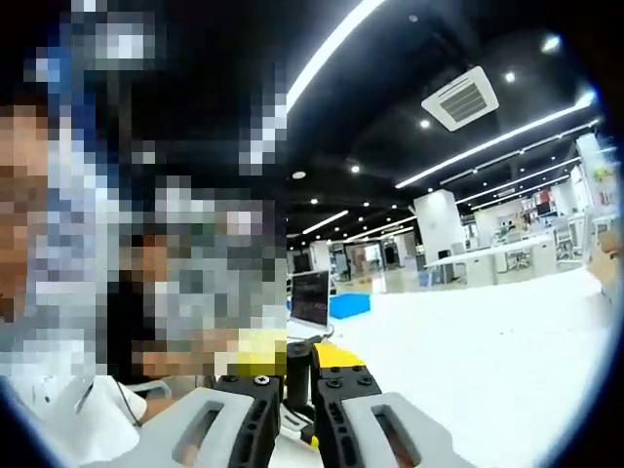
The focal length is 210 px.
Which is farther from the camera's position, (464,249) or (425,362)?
(464,249)

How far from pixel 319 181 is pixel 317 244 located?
1.897 meters

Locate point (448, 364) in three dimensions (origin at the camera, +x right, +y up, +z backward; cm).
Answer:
(32.6, -26.1, -31.0)

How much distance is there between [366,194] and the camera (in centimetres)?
460.7

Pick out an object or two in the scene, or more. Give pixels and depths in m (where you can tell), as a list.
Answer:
- lipstick cap (298,362)
- blue box (348,305): 1.023 m
- laptop (310,296): 0.885 m

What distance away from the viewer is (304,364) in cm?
9.3

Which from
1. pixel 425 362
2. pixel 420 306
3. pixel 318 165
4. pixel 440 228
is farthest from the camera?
pixel 440 228

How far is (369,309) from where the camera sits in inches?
40.28

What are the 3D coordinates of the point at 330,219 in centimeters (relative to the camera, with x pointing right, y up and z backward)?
(75.3, 67.4, -531.2)

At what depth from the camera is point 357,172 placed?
359.5 centimetres

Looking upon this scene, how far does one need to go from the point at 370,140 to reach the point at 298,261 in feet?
11.237

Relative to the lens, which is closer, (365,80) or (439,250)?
(365,80)

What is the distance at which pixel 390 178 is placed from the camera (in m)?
3.908

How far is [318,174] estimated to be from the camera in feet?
11.657

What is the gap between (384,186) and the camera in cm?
428.5

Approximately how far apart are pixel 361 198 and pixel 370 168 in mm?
1315

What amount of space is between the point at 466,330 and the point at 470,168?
5100 mm

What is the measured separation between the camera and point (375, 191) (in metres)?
4.485
